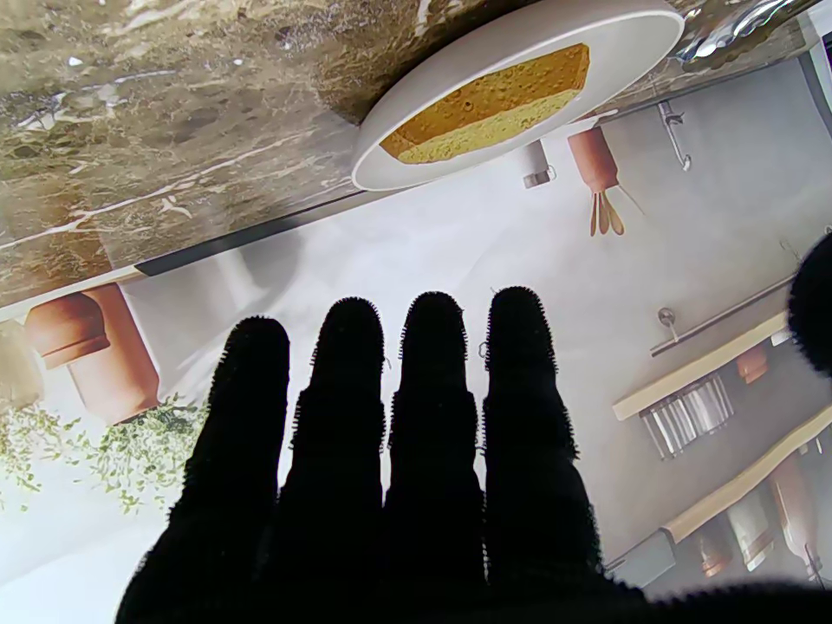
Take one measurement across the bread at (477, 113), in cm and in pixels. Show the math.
Actual size: about 16.5 cm
Endpoints: (384, 150), (587, 72)
Size in pixels = sqrt((587 - 384)^2 + (150 - 72)^2) = 217 px
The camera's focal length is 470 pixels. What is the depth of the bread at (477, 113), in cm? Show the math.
Depth = focal length * actual size / size in pixels = 470 * 16.5 / 217 = 35.7 cm
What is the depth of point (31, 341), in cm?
54.7
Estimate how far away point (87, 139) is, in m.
0.24
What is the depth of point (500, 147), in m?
0.46
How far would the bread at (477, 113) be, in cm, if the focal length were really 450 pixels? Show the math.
Depth = focal length * actual size / size in pixels = 450 * 16.5 / 217 = 34.2 cm
